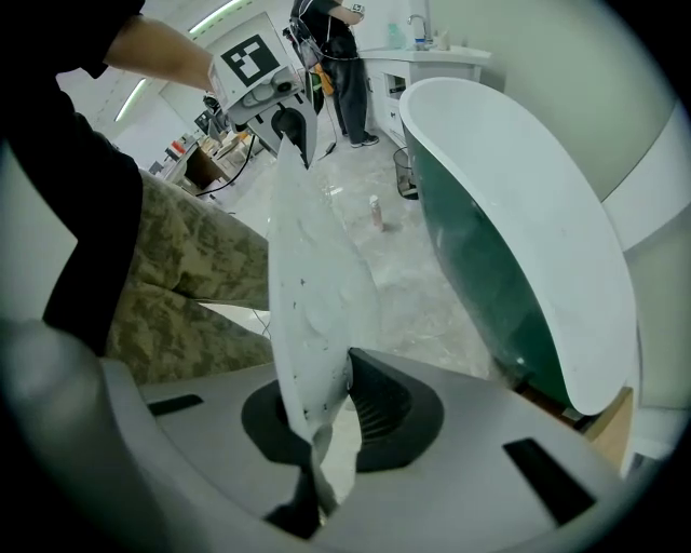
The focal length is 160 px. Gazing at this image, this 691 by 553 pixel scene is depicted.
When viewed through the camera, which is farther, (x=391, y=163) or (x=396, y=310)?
(x=391, y=163)

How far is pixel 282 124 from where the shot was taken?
0.596ft

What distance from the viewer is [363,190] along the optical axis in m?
1.07

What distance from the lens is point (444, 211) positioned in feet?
1.50

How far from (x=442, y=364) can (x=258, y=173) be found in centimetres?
232.2

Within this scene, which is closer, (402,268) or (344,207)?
(402,268)

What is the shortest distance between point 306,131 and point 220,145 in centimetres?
244.3

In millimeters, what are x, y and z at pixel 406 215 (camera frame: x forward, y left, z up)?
(932, -361, 340)

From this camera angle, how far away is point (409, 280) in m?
0.81

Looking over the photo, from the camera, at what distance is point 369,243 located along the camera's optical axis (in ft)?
3.06

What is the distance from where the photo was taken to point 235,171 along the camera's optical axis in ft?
5.73

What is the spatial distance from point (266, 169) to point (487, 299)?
2154mm

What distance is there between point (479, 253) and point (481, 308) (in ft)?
0.92

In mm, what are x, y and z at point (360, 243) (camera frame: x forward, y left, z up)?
(949, -76, 163)

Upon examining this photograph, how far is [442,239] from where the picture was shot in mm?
593

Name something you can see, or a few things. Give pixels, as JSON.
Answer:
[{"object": "mat", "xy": [314, 293]}, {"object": "tub", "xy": [518, 228]}]

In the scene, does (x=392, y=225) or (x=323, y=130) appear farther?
(x=323, y=130)

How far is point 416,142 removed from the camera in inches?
14.38
